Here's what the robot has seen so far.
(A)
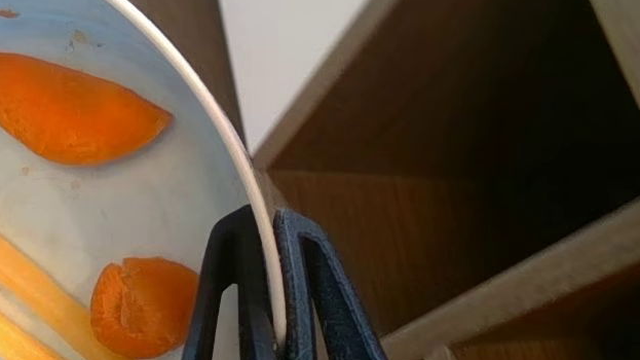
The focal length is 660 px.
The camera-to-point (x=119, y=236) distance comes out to 157 mm.
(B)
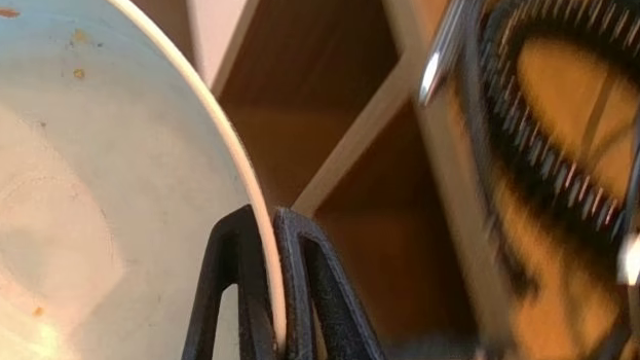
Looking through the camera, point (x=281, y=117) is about 613 mm away.
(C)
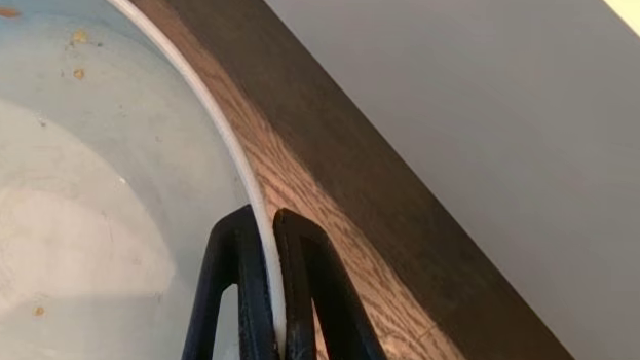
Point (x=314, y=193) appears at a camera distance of 729 mm.
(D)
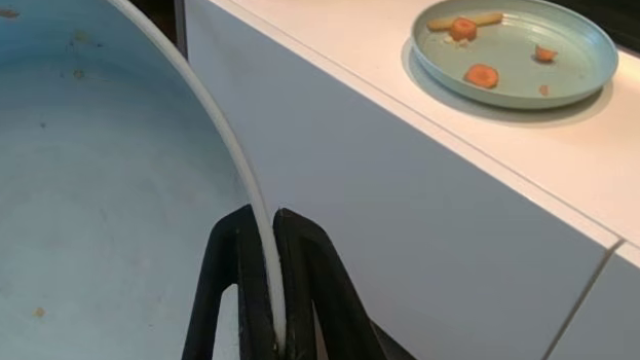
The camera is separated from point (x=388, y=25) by 784 mm.
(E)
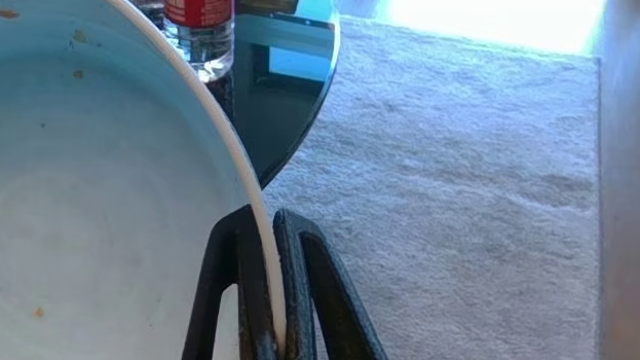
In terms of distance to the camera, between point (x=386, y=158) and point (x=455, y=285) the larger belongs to point (x=386, y=158).
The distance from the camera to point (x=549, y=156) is 1299 mm.
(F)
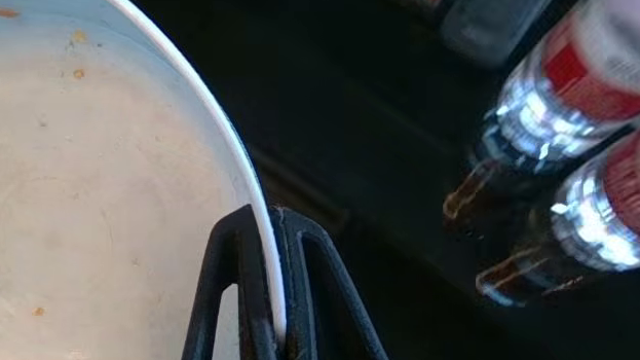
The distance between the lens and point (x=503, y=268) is 425 mm.
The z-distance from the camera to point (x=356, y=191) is 431 mm.
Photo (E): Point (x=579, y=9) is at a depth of 1701 mm.
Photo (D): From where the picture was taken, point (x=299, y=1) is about 813 mm away.
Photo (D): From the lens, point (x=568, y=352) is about 622 mm away.
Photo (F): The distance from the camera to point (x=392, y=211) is 430 mm.
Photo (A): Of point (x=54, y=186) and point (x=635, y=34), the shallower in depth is point (x=54, y=186).
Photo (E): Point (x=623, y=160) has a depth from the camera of 1321 mm.
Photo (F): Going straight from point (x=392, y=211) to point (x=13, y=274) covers 251 mm.
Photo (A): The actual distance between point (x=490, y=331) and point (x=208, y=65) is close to 537 mm.
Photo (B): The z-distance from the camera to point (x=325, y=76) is 567 mm.
